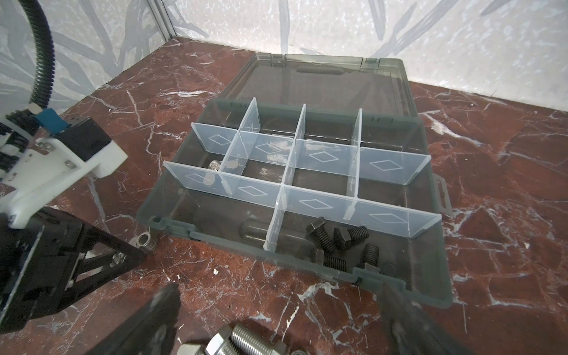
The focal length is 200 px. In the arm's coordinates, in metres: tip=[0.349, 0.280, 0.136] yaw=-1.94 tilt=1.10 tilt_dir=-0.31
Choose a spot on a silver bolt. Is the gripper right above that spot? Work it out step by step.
Silver bolt: at (249, 342)
Spot straight below the gripper: (288, 314)
Gap right in the picture ≈ -0.034 m
Gap up in the picture ≈ -0.020 m
Picture right, in the arm's axes = (cos(yaw), sin(yaw)) = (cos(-1.94), sin(-1.94)) = (-0.361, -0.933)
Picture up, in the arm's axes = (-sin(yaw), cos(yaw)) = (0.933, -0.361)
Move = gap right · picture right + gap up · picture up = -0.034 · (-0.361, -0.933) + (-0.020) · (0.933, -0.361) = (-0.006, 0.039) m
New position = tip + move = (0.349, 0.280) + (-0.006, 0.039) = (0.343, 0.319) m
Distance to move = √((-0.006)² + 0.039²) = 0.039 m
Lined up (within 0.02 m)? 0.039 ≥ 0.02, so no
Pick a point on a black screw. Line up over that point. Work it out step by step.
Black screw: at (316, 230)
Spot straight below the gripper: (288, 314)
Gap right in the picture ≈ 0.034 m
Gap up in the picture ≈ 0.071 m
Picture right, in the arm's axes = (cos(yaw), sin(yaw)) = (cos(-1.94), sin(-1.94)) = (-0.361, -0.933)
Picture up, in the arm's axes = (-sin(yaw), cos(yaw)) = (0.933, -0.361)
Move = gap right · picture right + gap up · picture up = 0.034 · (-0.361, -0.933) + 0.071 · (0.933, -0.361) = (0.054, -0.057) m
New position = tip + move = (0.349, 0.280) + (0.054, -0.057) = (0.403, 0.223) m
Distance to move = √(0.054² + (-0.057)²) = 0.079 m
Lined up before moving (within 0.02 m)? 0.079 ≥ 0.02, so no
